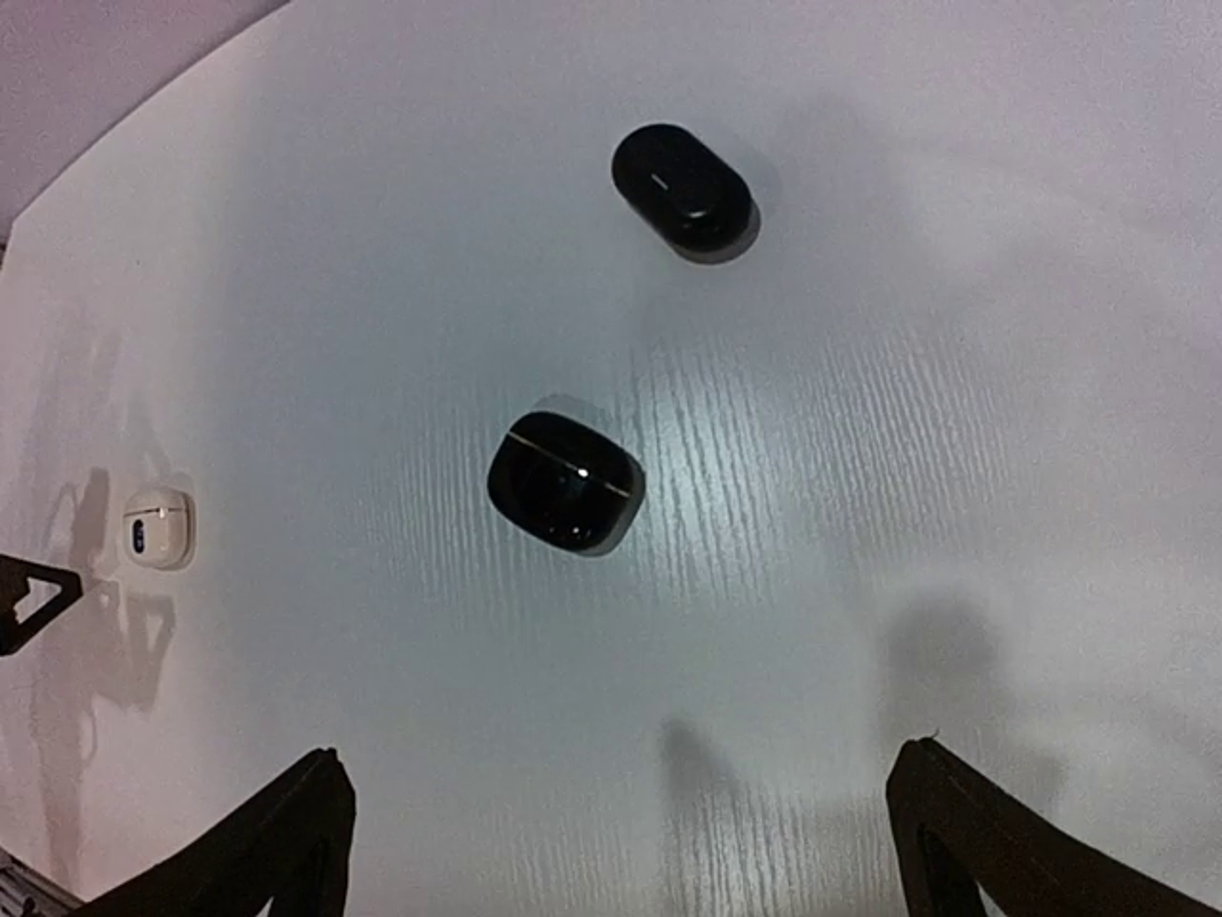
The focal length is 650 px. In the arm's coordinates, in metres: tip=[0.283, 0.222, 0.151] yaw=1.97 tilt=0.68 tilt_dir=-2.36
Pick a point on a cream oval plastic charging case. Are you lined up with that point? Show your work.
Cream oval plastic charging case: at (159, 526)
Going straight down, the gripper lands at: (734, 668)
Gap right in the picture ≈ -0.301 m
Gap up in the picture ≈ 0.059 m
Picture right, in the arm's axes = (cos(yaw), sin(yaw)) = (cos(1.97), sin(1.97)) = (-0.389, 0.921)
Picture up, in the arm's axes = (-sin(yaw), cos(yaw)) = (-0.921, -0.389)
Move = gap right × picture right + gap up × picture up = -0.301 × (-0.389, 0.921) + 0.059 × (-0.921, -0.389) = (0.063, -0.300) m
Goal = tip + move = (0.283, 0.222) + (0.063, -0.300) = (0.346, -0.078) m
Distance to move = √(0.063² + (-0.300)²) = 0.307 m
Lined up (within 0.02 m)? 0.307 ≥ 0.02, so no
